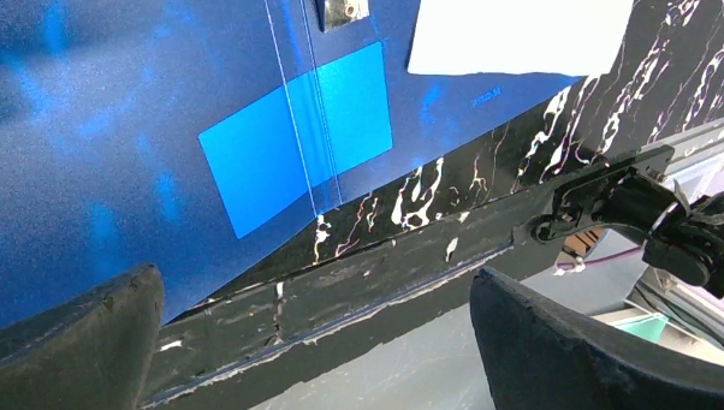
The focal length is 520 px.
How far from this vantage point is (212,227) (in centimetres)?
27.8

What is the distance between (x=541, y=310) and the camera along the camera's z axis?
107 mm

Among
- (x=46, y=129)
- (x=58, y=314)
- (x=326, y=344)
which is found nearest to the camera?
(x=58, y=314)

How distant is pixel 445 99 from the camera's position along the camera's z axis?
1.099 feet

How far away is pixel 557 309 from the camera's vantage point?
0.108 m

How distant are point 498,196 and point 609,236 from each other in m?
0.275

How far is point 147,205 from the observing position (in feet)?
0.812

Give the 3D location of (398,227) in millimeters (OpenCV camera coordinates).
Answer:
(26, 17, 386)

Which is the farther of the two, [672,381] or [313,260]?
[313,260]

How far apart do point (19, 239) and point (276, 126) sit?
131 mm

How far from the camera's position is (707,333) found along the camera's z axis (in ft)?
2.667

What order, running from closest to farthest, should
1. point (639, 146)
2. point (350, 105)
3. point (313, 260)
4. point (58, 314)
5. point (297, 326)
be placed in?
point (58, 314) < point (350, 105) < point (313, 260) < point (297, 326) < point (639, 146)

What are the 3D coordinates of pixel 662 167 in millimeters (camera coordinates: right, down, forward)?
(339, -42, 614)

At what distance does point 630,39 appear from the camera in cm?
43.6

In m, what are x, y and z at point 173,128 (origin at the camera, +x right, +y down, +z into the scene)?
(-0.088, -0.036, 0.235)

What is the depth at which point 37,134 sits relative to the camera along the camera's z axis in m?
0.201

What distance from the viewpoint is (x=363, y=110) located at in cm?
29.9

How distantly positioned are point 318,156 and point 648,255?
382 mm

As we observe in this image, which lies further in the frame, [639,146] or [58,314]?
[639,146]

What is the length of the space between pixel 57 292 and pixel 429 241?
0.899ft

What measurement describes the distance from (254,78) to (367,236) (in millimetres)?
157

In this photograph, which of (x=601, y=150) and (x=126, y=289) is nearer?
(x=126, y=289)
